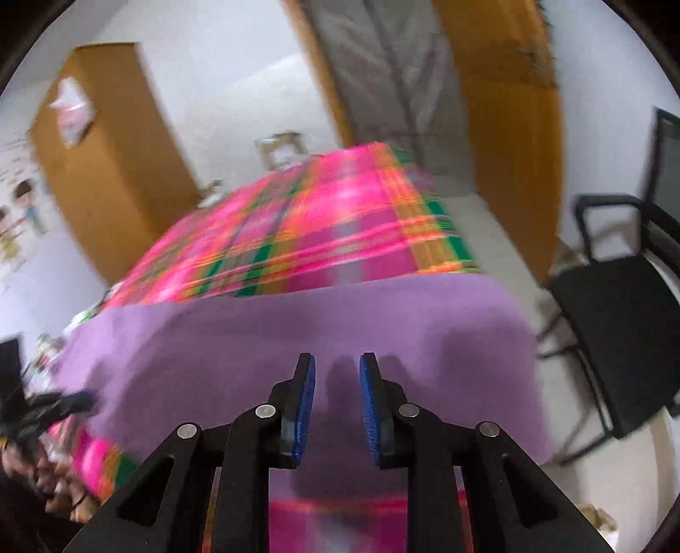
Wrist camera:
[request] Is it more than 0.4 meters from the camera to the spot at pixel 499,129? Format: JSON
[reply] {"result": true}
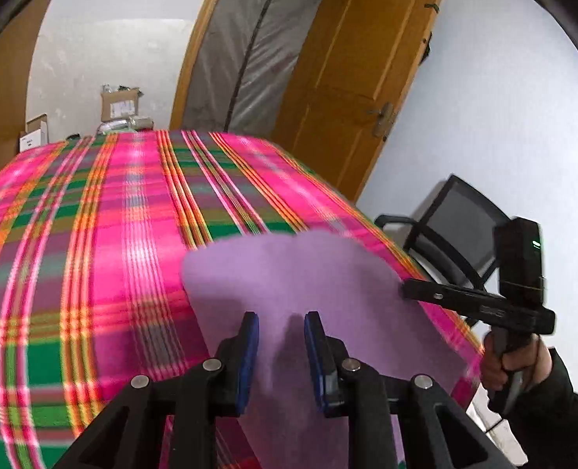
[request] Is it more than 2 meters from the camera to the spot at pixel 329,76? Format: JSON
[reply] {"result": false}
